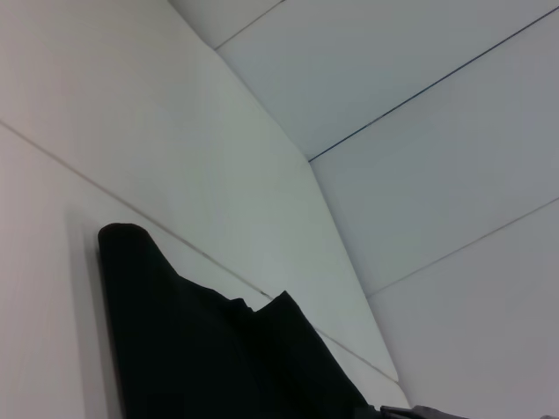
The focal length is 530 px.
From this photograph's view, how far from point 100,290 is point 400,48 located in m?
0.930

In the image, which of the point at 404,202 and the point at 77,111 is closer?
the point at 77,111

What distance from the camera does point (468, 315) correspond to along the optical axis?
951 millimetres

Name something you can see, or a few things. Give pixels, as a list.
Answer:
- shirt [202,352]

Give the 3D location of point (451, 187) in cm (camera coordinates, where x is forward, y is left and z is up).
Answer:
(108.2, -34.3, 4.3)

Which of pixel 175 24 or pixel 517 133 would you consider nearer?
pixel 175 24

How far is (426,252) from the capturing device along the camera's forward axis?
1046 mm

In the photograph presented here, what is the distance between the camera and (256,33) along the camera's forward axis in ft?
3.293

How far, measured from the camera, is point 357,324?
89.8cm

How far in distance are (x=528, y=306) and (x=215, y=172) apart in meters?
0.590

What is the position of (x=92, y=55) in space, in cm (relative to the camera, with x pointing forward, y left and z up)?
(52.6, 18.2, 15.0)

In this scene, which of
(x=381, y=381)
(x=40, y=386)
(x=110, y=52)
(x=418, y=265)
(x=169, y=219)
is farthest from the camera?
(x=418, y=265)

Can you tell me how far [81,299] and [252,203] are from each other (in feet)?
1.357

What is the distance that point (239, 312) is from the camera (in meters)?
0.471

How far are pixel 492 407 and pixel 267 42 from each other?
74.8 cm

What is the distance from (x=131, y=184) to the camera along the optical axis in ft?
1.503

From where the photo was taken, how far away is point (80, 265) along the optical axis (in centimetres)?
34.2

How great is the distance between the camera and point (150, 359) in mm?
342
